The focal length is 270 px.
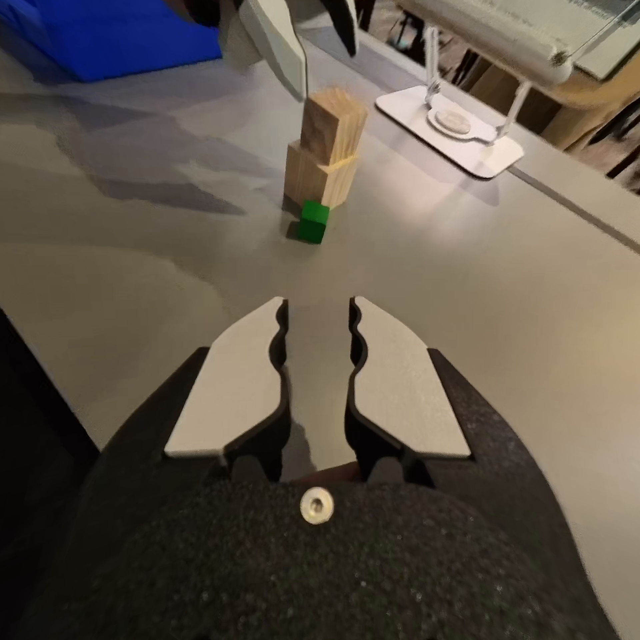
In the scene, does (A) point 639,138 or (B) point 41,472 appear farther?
(A) point 639,138

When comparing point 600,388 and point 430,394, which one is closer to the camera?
point 430,394

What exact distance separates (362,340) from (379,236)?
21.8cm

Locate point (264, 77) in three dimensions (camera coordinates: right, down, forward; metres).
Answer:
(-0.084, -0.365, 0.404)

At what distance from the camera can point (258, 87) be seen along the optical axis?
386mm

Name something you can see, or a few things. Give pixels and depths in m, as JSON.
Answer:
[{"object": "blue bin", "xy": [104, 34], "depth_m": 0.294}]

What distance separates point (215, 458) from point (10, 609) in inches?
11.44

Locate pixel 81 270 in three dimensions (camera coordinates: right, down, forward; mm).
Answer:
(-181, -37, 204)

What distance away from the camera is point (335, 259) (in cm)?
25.9

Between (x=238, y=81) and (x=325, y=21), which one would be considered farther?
(x=325, y=21)

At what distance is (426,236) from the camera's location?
302mm

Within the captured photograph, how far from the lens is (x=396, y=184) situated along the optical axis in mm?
338

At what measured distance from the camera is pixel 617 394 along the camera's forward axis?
0.804 ft

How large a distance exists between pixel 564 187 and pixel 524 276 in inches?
9.79

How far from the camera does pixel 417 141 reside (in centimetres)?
40.3

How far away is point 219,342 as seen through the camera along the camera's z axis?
0.311ft

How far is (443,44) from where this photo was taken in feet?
6.99

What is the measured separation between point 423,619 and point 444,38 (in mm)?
3265
